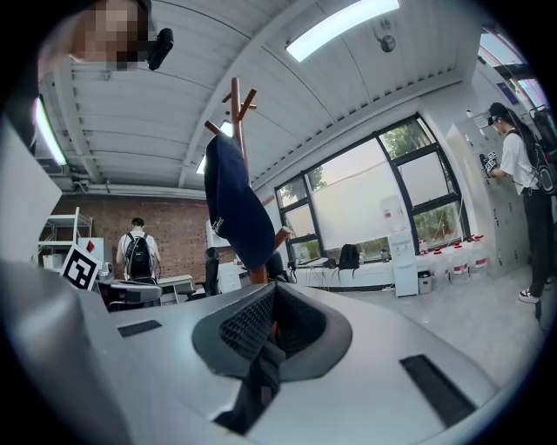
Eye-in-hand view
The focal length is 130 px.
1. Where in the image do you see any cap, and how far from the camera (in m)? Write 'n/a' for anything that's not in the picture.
<235, 209>, 0.19 meters
